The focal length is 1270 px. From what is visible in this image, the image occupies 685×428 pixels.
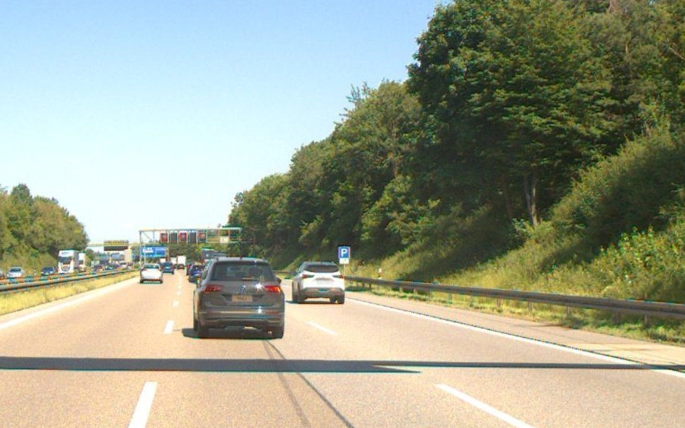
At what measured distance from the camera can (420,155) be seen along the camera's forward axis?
7156 centimetres

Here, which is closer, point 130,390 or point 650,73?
point 130,390

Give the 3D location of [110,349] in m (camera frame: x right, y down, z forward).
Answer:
(-4.16, 2.31, 22.36)

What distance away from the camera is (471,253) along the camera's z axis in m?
74.6

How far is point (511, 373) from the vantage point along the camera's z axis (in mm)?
18557

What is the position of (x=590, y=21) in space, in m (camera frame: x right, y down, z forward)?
(13.03, -9.72, 69.70)

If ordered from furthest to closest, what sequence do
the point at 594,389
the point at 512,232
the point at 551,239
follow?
the point at 512,232 > the point at 551,239 > the point at 594,389

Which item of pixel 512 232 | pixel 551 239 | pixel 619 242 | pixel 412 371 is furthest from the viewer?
pixel 512 232

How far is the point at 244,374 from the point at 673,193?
3374cm

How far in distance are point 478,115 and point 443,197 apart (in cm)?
604

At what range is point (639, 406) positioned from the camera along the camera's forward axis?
14.4 metres

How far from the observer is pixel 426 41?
74.8m

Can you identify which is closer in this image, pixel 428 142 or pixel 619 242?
pixel 619 242

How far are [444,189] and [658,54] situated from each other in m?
15.4

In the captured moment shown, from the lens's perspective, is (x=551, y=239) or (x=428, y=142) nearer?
(x=551, y=239)

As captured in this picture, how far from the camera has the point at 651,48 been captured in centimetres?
6903

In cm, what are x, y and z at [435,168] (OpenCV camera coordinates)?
(526, -248, 7374)

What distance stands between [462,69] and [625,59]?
27.7 ft

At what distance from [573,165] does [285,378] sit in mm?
52697

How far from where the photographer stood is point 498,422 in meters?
12.6

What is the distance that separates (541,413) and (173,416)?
3871mm

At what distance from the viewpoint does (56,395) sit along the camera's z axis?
14.3m

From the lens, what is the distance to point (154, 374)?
17.3 metres
